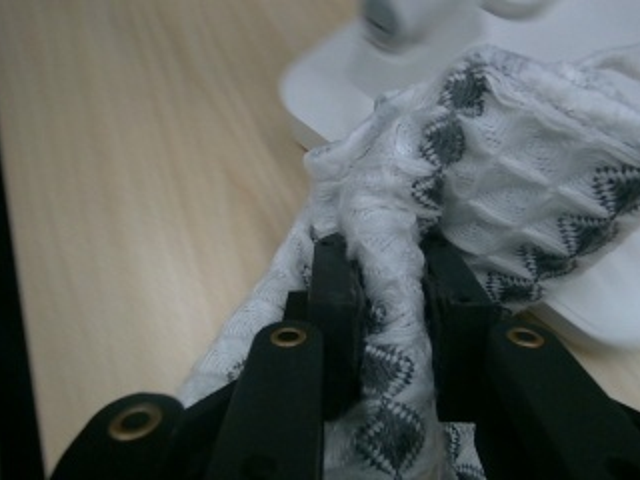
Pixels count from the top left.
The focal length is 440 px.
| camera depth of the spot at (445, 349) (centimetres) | 7.0 |
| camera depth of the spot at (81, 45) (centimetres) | 17.1 |
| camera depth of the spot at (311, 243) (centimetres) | 10.1 |
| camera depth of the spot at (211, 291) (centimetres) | 12.1 |
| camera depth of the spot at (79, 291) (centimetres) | 12.4 |
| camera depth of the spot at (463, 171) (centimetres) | 8.2 |
